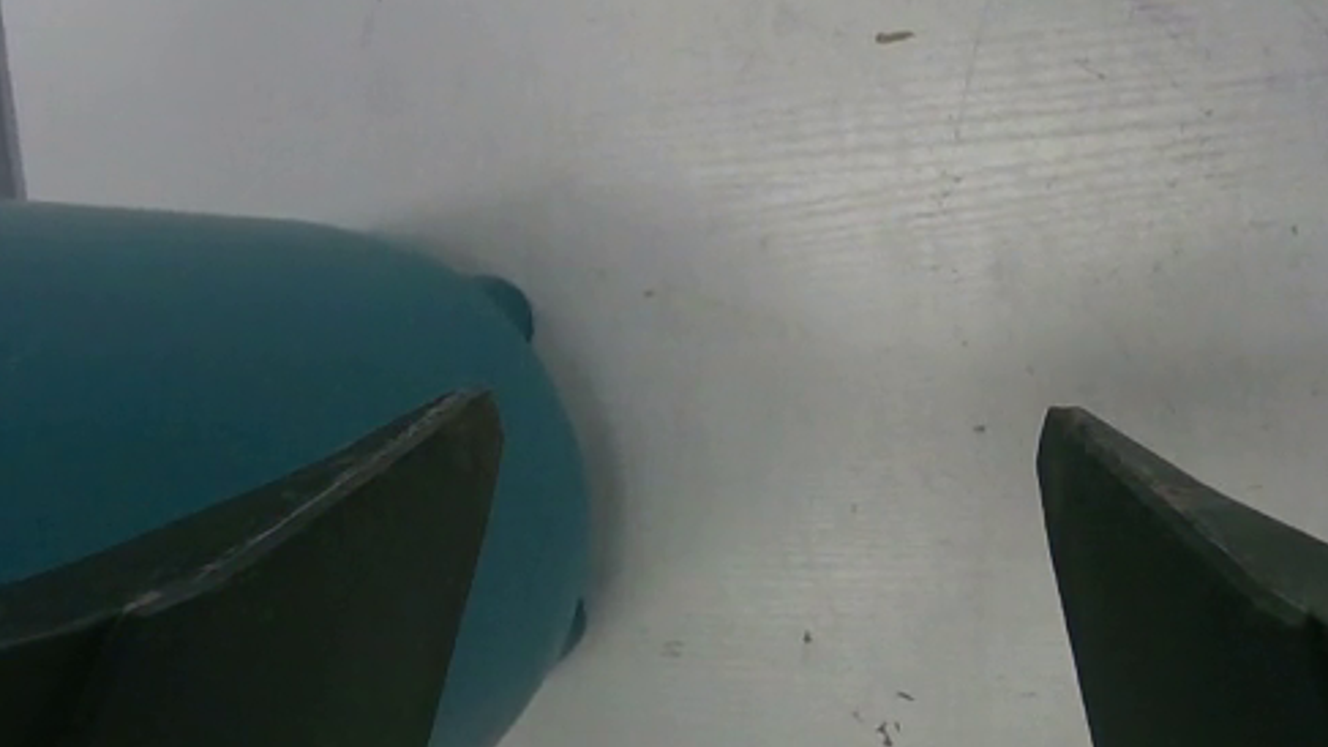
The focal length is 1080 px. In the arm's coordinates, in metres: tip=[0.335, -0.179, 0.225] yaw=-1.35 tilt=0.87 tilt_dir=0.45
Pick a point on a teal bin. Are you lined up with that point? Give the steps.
Teal bin: pixel (140, 369)
Spot straight below the gripper: (962, 327)
Error right in the image: about -0.142 m
Error up in the image: about -0.001 m
Image right, in the arm's axes = (cos(yaw), sin(yaw)) = (cos(-1.35), sin(-1.35)) = (0.219, -0.976)
Image up, in the arm's axes = (-sin(yaw), cos(yaw)) = (0.976, 0.219)
Move = error right * image right + error up * image up = -0.142 * (0.219, -0.976) + (-0.001) * (0.976, 0.219) = (-0.032, 0.138) m
New position = tip + move = (0.335, -0.179) + (-0.032, 0.138) = (0.303, -0.041) m
Length of the move = sqrt((-0.032)^2 + 0.138^2) = 0.142 m
Lined up (within 0.02 m)? 0.142 >= 0.02, so no
